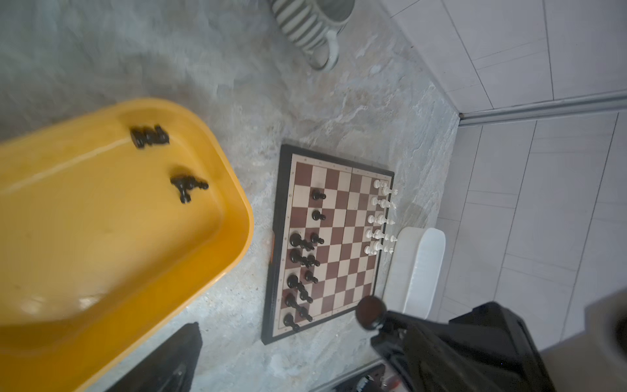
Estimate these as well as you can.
**Which object is closer to the gripper's fingertips in 3D space, the yellow tray near (112, 253) or the board near (310, 170)?**
the yellow tray

**The yellow tray near (112, 253): which way does the black pawn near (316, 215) have to move to get there, right or left?**
left

**Does moving the yellow tray near (112, 253) to where the black pawn is mean moving it farther from the camera or closer to the camera?**
farther

